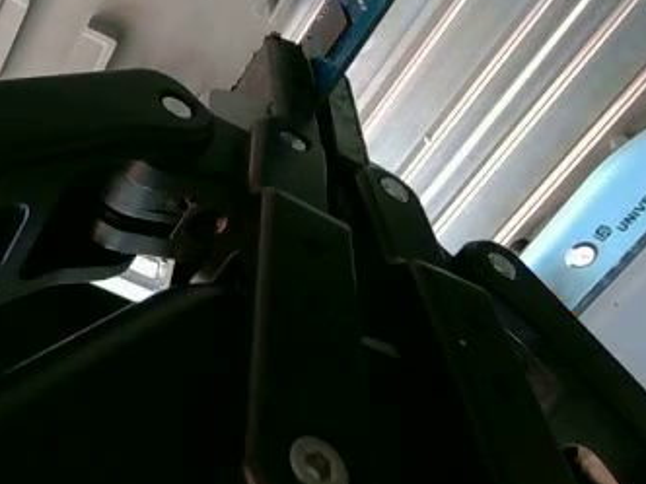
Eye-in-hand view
point (351, 261) depth from viewpoint	10.0 cm.
point (263, 238) or point (261, 459) in front	Point (261, 459).
depth to point (403, 18)	40.0 cm.
farther-by point (193, 107) vs point (240, 288)	2.1 cm.
point (444, 333) z-depth	9.6 cm.
point (263, 238) to point (444, 333) dist	2.5 cm.
direct distance point (403, 18)–point (351, 261)	32.5 cm.
point-to-point distance point (193, 107)–point (261, 459)	6.3 cm.
